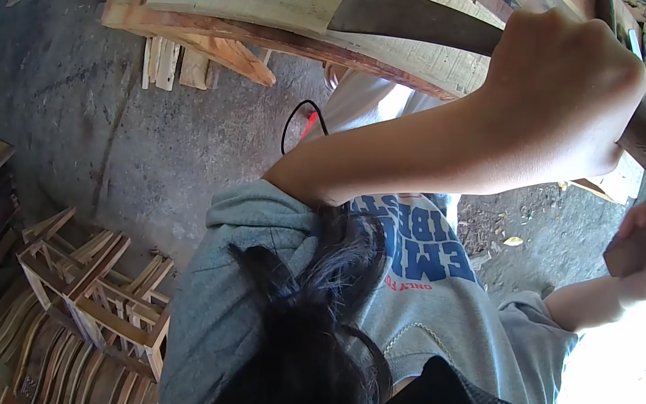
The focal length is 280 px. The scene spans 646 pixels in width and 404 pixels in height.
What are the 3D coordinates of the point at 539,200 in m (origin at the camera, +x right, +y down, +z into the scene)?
(1.112, 0.002, 1.119)

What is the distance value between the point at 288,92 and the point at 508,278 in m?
1.446

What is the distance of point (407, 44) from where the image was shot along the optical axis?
175 millimetres

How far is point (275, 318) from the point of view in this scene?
0.164 metres

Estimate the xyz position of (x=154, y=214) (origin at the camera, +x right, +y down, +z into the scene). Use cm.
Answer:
(-82.0, 6.7, 117.2)

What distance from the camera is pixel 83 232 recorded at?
4.038 feet

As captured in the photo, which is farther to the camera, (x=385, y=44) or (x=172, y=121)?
(x=172, y=121)

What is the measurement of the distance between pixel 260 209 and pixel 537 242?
1.528 m

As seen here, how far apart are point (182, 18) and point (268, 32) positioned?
85mm

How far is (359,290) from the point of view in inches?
7.89

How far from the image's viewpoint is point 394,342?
7.37 inches

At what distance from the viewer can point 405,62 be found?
7.08 inches

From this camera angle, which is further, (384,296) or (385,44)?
(384,296)

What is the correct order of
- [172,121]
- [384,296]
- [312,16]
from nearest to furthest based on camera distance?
[312,16]
[384,296]
[172,121]

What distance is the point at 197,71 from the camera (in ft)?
3.120

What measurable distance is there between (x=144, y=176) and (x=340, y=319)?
4.209 feet

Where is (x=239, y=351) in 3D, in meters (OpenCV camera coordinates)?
(-0.050, 0.088, 0.142)

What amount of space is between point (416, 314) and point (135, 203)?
1.391m

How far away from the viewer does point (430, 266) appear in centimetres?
27.2

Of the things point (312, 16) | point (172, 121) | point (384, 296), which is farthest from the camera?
point (172, 121)

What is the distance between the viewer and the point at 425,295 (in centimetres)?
23.0

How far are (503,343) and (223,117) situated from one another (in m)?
1.145
